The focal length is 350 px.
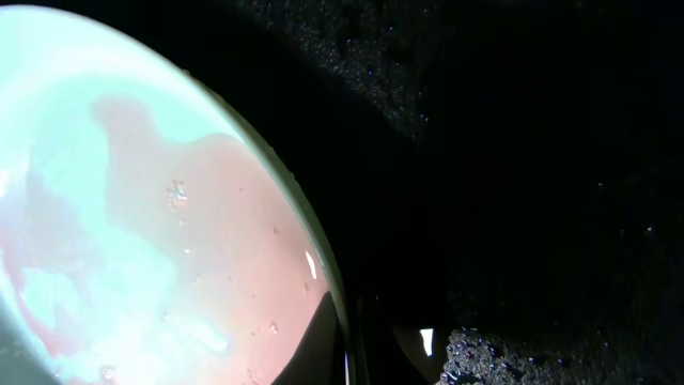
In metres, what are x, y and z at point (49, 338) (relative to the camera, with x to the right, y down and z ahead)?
(-0.123, 0.063, 0.146)

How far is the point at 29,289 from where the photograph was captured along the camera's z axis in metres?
0.143

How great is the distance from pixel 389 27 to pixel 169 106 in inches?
2.58

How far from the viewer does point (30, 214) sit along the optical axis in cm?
13.1

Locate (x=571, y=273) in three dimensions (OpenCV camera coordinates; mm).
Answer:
(53, 19, 78)

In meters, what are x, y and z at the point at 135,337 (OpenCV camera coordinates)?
(-0.078, 0.056, 0.131)

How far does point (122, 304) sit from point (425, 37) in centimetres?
13.7

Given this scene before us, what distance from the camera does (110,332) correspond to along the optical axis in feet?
0.444

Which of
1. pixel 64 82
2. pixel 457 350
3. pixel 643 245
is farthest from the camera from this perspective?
pixel 64 82

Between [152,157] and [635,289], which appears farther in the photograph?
[152,157]

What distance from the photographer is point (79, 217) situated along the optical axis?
125 millimetres

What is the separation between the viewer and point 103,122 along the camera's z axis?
111 millimetres

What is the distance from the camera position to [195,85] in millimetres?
95

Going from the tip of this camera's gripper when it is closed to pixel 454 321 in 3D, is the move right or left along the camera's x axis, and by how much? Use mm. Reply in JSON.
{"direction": "right", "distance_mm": 31}

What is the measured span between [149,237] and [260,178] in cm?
5.1

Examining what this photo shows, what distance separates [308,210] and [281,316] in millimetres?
35

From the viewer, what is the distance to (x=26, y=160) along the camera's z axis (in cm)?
12.6

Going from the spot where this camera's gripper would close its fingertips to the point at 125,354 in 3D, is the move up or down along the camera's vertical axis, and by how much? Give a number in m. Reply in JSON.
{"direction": "down", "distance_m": 0.029}

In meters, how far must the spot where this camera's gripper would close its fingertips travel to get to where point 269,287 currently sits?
0.023

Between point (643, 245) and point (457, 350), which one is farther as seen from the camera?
point (457, 350)

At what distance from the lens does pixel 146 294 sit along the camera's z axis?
0.407ft

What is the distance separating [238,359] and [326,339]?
0.208ft

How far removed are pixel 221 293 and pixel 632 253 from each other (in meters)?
0.109

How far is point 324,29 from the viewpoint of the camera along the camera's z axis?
0.275ft

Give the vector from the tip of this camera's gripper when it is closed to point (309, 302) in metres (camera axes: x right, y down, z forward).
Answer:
(-0.008, -0.003, 0.004)

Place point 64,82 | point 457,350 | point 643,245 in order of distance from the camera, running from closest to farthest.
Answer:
point 643,245
point 457,350
point 64,82

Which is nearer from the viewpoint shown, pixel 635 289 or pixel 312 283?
pixel 635 289
